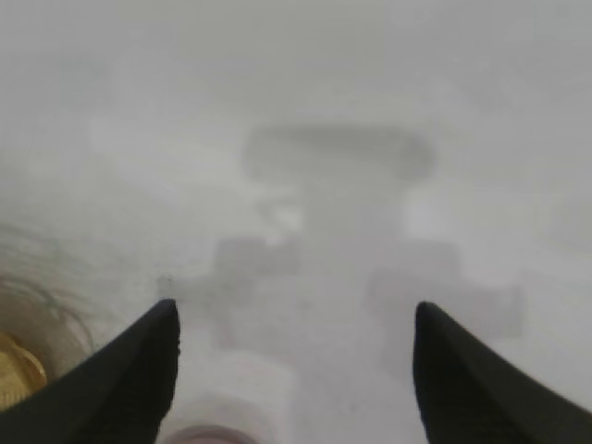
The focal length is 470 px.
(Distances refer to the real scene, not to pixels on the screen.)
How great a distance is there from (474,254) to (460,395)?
0.467 ft

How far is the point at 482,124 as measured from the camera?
22.5 centimetres

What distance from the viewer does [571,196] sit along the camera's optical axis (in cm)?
22.1

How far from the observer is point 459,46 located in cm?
22.7

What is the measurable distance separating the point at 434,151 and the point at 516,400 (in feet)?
0.536

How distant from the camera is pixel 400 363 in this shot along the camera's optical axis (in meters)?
0.227

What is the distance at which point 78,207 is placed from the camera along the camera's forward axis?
9.51 inches

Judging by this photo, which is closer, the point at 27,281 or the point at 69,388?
the point at 69,388

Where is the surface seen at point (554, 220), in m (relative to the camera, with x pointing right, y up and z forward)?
(0.118, -0.004, 0.222)

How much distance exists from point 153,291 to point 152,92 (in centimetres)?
10.0

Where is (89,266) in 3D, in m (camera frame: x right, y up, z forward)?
(-0.106, -0.027, 0.240)

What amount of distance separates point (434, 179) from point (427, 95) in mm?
40

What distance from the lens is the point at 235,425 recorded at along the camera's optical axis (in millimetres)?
233

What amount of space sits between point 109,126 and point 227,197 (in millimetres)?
70

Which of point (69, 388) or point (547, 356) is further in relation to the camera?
point (547, 356)

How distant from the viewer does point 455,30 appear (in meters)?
0.227

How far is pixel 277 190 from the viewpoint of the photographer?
23.3 cm

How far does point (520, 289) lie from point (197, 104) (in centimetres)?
17.9

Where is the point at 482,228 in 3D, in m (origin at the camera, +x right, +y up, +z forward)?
(0.086, -0.008, 0.224)

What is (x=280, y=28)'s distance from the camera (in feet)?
0.770
